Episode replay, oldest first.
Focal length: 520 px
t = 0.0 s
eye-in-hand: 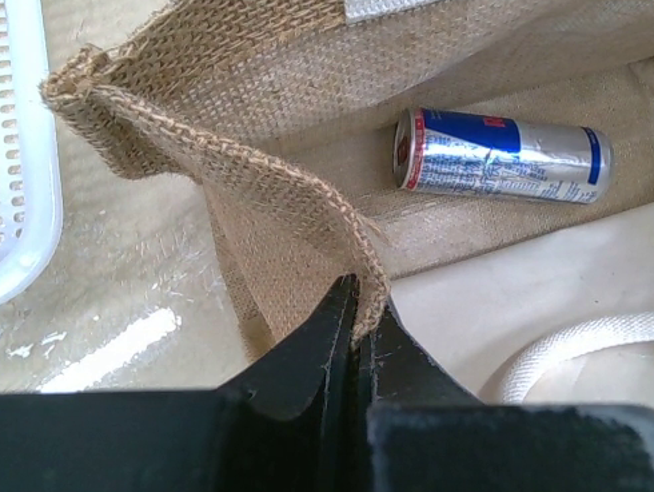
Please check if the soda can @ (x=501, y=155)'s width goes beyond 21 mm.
yes
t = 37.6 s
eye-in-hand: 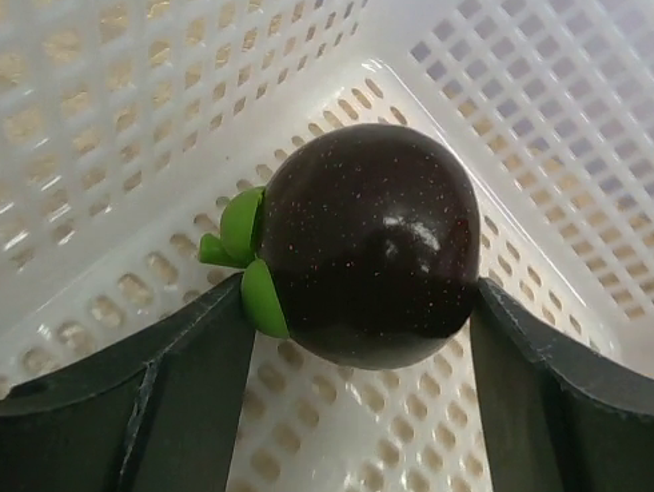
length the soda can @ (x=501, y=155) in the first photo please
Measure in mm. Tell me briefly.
It's 137 mm long.
